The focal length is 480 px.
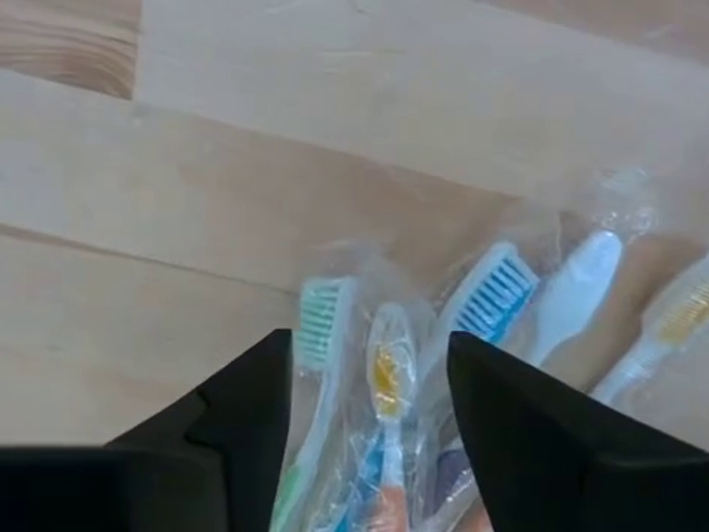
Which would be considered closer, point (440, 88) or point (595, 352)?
point (440, 88)

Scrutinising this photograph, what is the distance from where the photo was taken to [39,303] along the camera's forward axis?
143 mm

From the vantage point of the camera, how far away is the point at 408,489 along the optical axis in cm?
15.8

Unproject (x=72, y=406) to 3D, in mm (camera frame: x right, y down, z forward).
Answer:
(-96, 47, 157)

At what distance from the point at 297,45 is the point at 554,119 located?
0.229ft

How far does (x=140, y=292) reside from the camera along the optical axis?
14.3 centimetres

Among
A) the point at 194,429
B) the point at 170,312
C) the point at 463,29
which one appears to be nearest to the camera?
the point at 194,429

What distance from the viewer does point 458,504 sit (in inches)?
6.48

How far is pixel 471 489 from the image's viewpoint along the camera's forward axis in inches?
6.35

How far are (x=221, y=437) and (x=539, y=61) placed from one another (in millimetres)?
117

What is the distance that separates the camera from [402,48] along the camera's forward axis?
0.403ft

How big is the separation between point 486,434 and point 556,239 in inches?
2.97

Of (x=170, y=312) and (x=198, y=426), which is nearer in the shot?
(x=198, y=426)

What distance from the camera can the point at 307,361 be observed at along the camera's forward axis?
0.148m

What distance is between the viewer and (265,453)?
8.0 centimetres

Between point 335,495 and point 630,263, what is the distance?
0.384ft

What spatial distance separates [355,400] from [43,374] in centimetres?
10.3

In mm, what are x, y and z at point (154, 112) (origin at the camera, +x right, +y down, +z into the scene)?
(-54, -41, 126)

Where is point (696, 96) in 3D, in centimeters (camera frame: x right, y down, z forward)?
(8.8, -4.4, 12.9)

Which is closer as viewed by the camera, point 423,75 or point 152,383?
point 423,75

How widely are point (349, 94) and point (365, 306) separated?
2.36 inches

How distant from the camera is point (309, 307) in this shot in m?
0.145

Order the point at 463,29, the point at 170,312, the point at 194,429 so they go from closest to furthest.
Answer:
the point at 194,429
the point at 463,29
the point at 170,312
